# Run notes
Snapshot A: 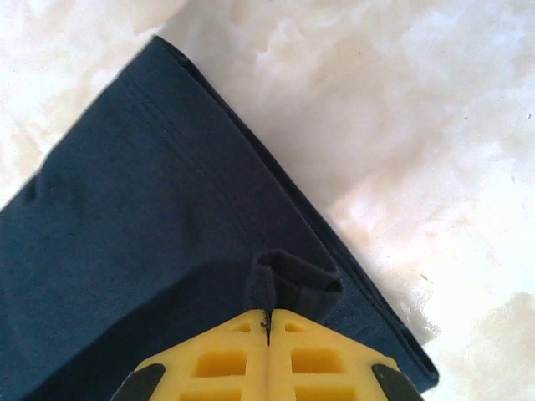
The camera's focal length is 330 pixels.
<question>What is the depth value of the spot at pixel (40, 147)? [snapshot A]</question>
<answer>The spot at pixel (40, 147) sits about 16.6 cm away.</answer>
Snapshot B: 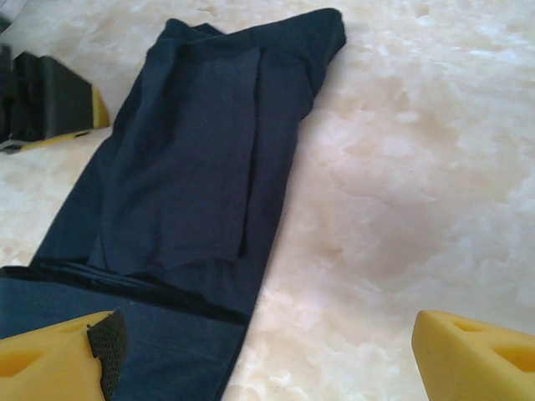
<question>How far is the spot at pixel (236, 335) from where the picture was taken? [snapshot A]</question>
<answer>Its depth is about 7.5 cm.</answer>
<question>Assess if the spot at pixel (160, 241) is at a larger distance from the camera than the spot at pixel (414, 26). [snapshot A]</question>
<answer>yes</answer>
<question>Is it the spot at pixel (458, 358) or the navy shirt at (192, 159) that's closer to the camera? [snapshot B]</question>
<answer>Looks like the spot at pixel (458, 358).</answer>
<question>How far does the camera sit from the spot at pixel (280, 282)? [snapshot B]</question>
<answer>22.7 cm from the camera.</answer>
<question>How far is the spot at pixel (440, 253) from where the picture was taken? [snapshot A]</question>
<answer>13.8 cm.</answer>
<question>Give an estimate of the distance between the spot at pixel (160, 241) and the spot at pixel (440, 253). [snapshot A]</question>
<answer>Roughly 12.4 cm.</answer>
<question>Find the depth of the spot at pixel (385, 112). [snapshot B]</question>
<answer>27.3 cm or so.</answer>
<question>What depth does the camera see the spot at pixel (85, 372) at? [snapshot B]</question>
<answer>It's 7.5 cm away.</answer>
